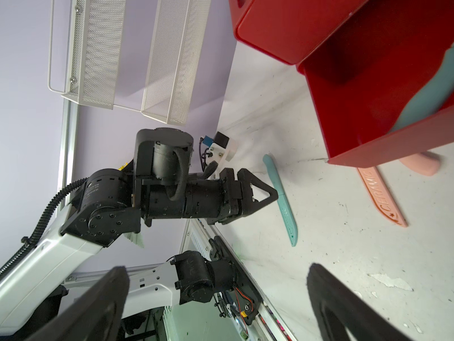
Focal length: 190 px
Next target the stowed teal knife at pixel column 440, row 79: what gripper-frame move gets the fingertips there (centimetres)? Leave out the unit. Use signs: + is right and up and forward.
Answer: [+17.0, +7.8, +9.5]
How far ahead of your fingertips is the loose teal knife at pixel column 284, row 203, counting only the way the gripper faces (centimetres)? Leave out the unit.
Answer: 22.7
Operator question: is the loose teal knife at pixel column 284, row 203 on the right of the gripper? Reply YES or NO.
Answer: YES.
